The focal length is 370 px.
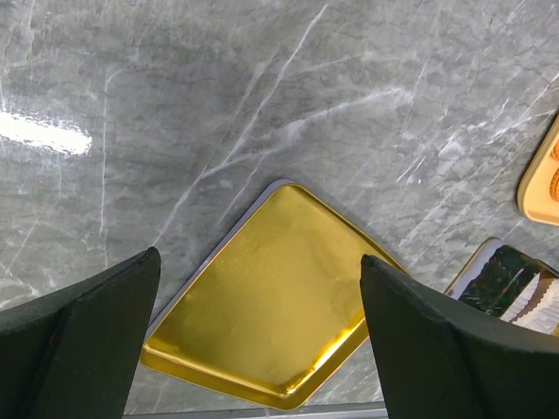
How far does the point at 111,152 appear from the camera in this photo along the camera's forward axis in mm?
210

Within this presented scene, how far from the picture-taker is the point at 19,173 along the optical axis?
0.198 meters

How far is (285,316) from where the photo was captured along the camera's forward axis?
0.311 metres

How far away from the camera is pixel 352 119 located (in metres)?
0.254

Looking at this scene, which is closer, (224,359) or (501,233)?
(224,359)

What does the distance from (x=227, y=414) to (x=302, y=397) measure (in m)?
0.073

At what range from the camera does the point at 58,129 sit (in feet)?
0.641

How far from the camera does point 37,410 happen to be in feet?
0.239

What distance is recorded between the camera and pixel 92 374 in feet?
0.310

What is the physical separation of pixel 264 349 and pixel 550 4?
0.343 metres

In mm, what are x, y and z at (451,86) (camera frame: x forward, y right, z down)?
(270, 125, -89)

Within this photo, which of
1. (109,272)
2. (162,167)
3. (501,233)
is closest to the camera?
(109,272)

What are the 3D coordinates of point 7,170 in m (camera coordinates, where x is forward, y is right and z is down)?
(0.195, -0.147, -0.021)

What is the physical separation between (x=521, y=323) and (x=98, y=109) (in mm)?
454

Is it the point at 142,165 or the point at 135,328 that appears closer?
the point at 135,328

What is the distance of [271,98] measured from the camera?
22.9 centimetres

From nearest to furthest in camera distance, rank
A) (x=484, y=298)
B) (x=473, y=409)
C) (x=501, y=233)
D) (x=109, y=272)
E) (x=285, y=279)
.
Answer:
(x=473, y=409) < (x=109, y=272) < (x=285, y=279) < (x=484, y=298) < (x=501, y=233)

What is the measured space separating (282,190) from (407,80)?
11.4cm

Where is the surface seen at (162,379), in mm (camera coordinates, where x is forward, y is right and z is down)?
(298, -96, 140)

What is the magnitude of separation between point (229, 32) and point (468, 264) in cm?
30.6

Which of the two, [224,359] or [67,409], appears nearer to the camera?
[67,409]

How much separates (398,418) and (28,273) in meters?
0.224

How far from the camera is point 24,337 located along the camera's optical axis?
0.069m
